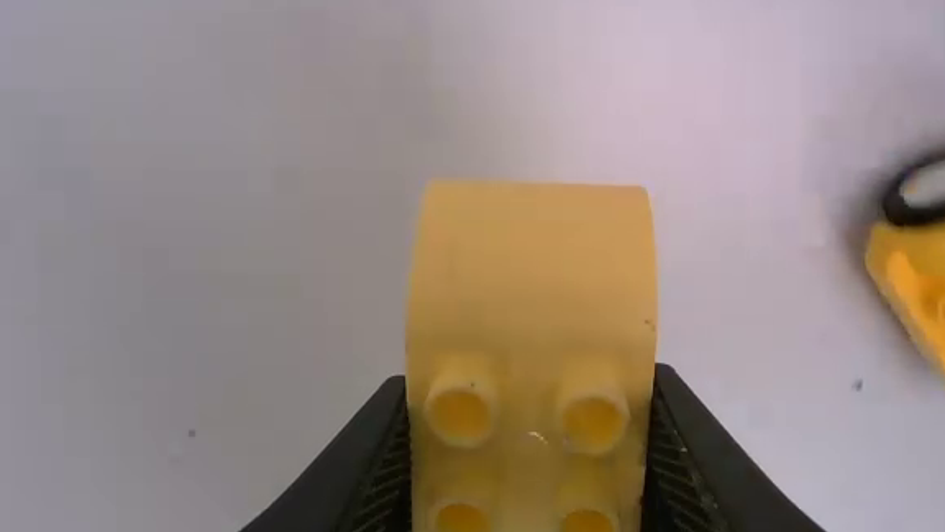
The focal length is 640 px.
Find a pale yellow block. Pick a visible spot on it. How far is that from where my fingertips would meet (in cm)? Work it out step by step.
Where the fingertips would meet: pixel (527, 406), depth ≈ 9.5 cm
Pale yellow block: pixel (534, 275), depth ≈ 8.0 cm
Forward = object depth − fingertip depth = 8.0 − 9.5 = -1.5 cm
Right of the fingertips ≈ 0.1 cm
Down from the fingertips ≈ -2.2 cm
Distance = √(forward² + right² + down²) = √((-1.5)² + 0.1² + (-2.2)²) = 2.7 cm
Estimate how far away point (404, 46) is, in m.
0.148
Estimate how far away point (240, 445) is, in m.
0.162
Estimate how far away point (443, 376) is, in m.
0.078
